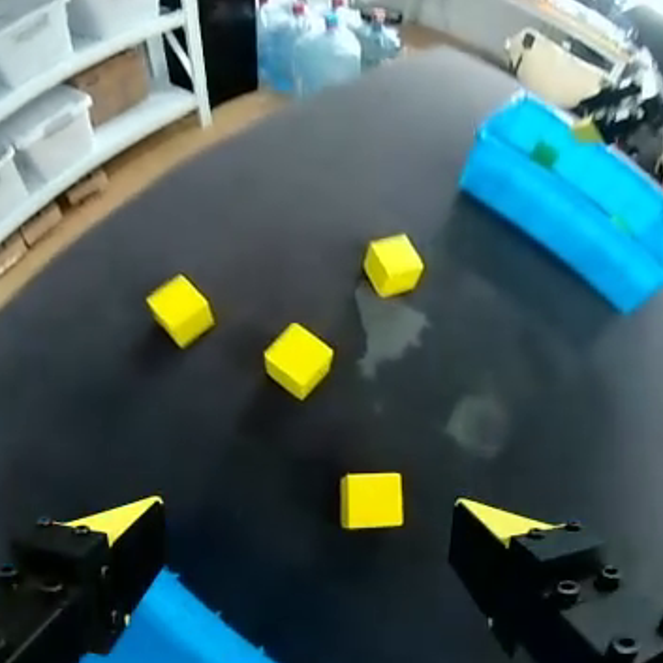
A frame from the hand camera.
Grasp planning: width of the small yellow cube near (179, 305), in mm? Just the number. 32
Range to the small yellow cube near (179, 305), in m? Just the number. 0.247
